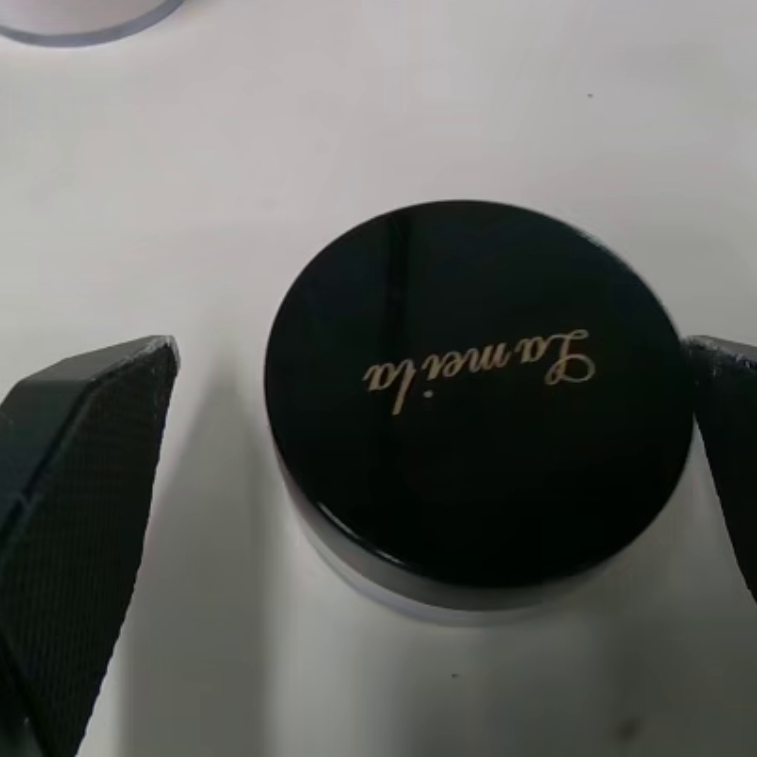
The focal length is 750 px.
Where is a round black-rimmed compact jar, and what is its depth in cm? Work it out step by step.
Position in the image: (481, 388)
Opposite edges: (279, 454), (683, 353)
Size in pixels = √((683 − 279)² + (454 − 353)²) = 416 px
Physical size ≈ 5.0 cm
Distance from the camera = focal length × physical size ÷ size in pixels = 750 × 5.0 ÷ 416 = 9.0 cm
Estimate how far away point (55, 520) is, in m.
0.063
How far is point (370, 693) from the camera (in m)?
0.098
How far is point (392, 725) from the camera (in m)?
0.096
